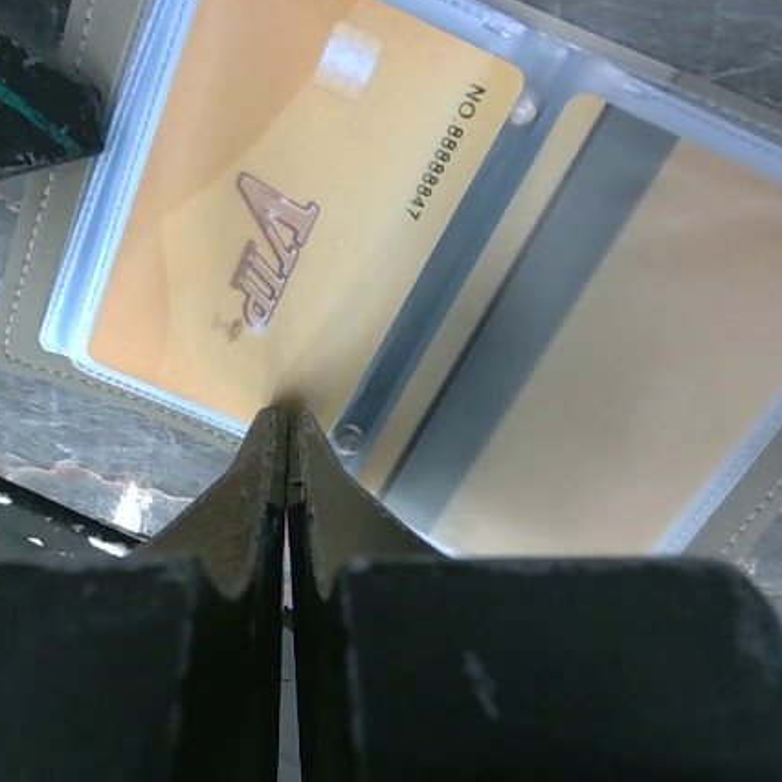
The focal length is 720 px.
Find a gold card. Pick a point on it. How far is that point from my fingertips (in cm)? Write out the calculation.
Where the fingertips would meet: at (285, 429), depth ≈ 14.9 cm
Gold card: at (329, 122), depth ≈ 12.6 cm
Forward = object depth − fingertip depth = 12.6 − 14.9 = -2.3 cm
Right of the fingertips ≈ 0.8 cm
Down from the fingertips ≈ -5.6 cm
Distance = √(forward² + right² + down²) = √((-2.3)² + 0.8² + (-5.6)²) = 6.1 cm
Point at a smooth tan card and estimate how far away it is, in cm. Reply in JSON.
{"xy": [729, 272], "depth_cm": 12.5}
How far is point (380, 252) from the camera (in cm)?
13.4
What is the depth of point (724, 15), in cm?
11.8
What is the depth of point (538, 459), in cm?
14.3
